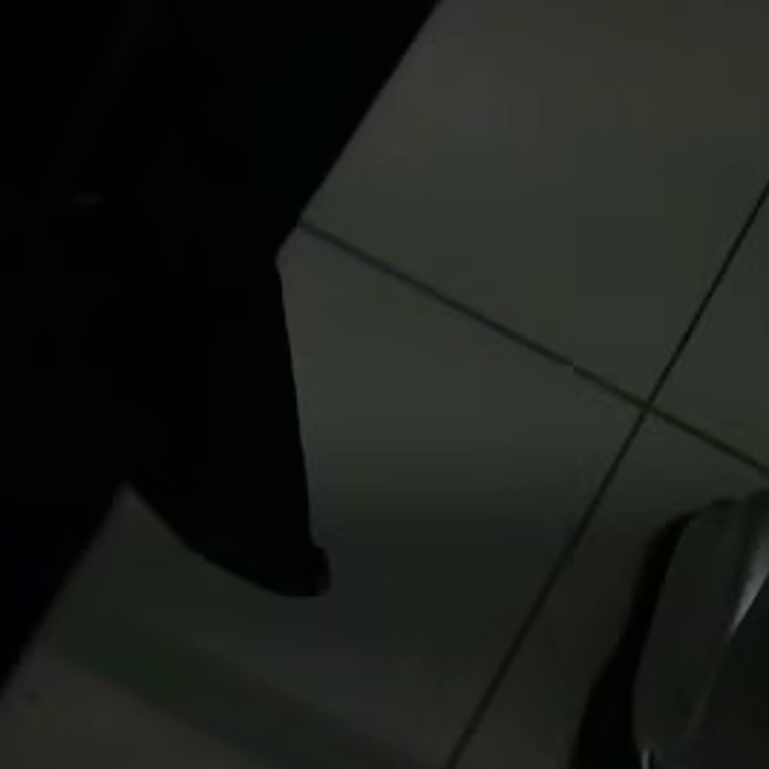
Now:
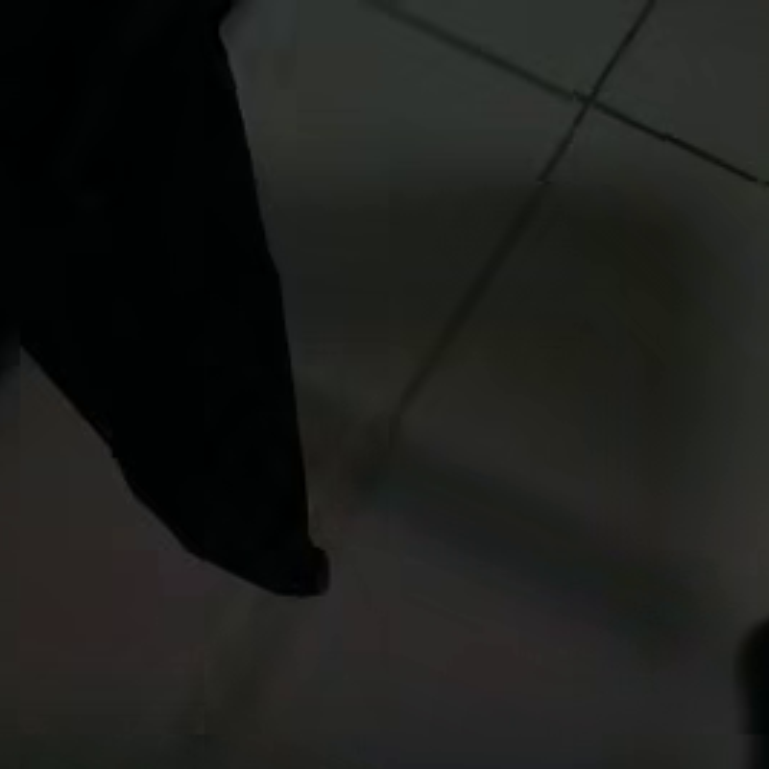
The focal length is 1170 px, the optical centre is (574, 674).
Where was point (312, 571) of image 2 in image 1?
on the gripper
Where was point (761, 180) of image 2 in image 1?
out of view
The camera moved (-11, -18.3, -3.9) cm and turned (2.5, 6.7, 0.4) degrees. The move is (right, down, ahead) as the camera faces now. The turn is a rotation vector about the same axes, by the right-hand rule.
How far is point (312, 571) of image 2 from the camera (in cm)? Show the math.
Same point in image 1: it moves with the camera, so can't triangulate
Depth: about 11.2 cm
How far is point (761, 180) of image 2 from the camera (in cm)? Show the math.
Same point in image 1: out of view, so can't triangulate
Depth: about 63.3 cm
